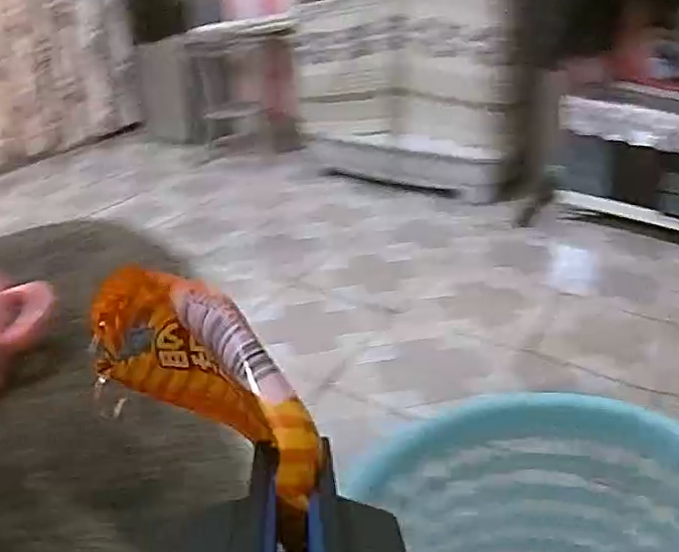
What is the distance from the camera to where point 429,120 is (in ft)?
6.456

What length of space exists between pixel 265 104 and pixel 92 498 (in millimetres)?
2574

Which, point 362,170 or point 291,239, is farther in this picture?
point 362,170

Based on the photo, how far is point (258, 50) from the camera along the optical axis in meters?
2.560

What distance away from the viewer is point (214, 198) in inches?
83.69

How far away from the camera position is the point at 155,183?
2.293 metres

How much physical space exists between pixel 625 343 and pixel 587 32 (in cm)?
95.1

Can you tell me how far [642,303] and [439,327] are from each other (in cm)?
55.6

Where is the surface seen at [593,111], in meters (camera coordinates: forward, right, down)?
(1.741, 0.784, -0.504)

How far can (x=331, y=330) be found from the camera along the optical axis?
53.51 inches

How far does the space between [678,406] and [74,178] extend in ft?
7.678

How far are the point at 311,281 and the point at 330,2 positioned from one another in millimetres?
1020

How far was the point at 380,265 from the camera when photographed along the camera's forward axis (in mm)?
1630

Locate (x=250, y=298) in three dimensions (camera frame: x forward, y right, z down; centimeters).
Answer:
(149.1, -21.4, 5.3)

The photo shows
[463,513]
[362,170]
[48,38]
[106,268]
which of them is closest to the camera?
[463,513]

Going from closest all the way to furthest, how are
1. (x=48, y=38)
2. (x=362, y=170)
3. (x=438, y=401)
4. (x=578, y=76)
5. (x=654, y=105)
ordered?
(x=438, y=401) → (x=654, y=105) → (x=578, y=76) → (x=362, y=170) → (x=48, y=38)

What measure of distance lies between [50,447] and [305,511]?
0.253 metres

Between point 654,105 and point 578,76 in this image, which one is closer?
point 654,105

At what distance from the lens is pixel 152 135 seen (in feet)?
9.579

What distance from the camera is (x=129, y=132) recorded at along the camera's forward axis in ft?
9.994

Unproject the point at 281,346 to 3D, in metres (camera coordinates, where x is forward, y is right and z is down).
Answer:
(1.305, -0.123, 0.149)

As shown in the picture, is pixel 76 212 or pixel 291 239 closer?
pixel 291 239

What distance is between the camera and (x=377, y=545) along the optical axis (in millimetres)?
87
